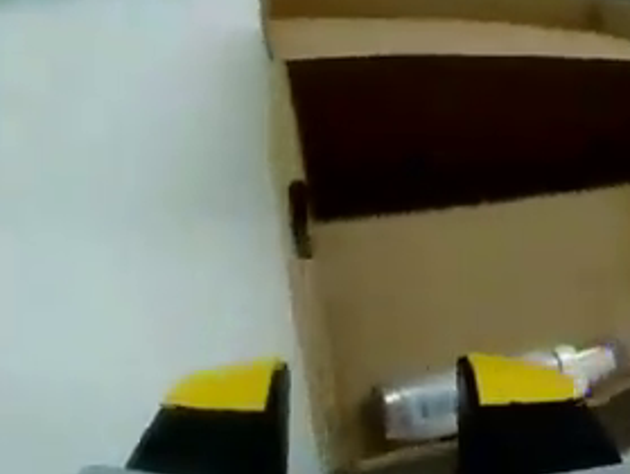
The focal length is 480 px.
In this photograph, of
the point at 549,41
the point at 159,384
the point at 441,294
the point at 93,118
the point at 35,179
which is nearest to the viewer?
the point at 159,384

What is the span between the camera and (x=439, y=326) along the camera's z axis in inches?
8.74

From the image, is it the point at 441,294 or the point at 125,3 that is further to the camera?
the point at 125,3

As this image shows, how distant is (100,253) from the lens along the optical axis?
0.765 feet

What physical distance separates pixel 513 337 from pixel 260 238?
0.137 m

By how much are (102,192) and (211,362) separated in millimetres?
114

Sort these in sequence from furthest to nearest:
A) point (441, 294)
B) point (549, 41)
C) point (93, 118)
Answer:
point (549, 41) > point (93, 118) > point (441, 294)

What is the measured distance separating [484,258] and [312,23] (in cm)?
19.8

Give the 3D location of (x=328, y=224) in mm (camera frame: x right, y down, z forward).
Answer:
(7, -6, 247)

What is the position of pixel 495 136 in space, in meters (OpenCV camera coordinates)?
(0.097, -0.052, 0.239)

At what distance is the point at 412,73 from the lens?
0.200 metres

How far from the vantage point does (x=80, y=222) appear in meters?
0.242

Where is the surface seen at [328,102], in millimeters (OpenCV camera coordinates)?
(6, -59, 205)

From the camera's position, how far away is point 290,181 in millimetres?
159

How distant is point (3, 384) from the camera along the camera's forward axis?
0.634ft

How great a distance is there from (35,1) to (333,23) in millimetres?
283

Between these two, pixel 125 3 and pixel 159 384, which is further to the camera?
pixel 125 3

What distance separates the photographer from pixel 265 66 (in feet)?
1.018

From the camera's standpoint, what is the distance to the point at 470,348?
216mm

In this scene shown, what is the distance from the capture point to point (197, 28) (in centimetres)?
32.9

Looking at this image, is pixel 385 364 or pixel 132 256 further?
pixel 132 256

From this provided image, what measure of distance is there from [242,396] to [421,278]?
0.154 metres

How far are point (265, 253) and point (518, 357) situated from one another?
13.4cm
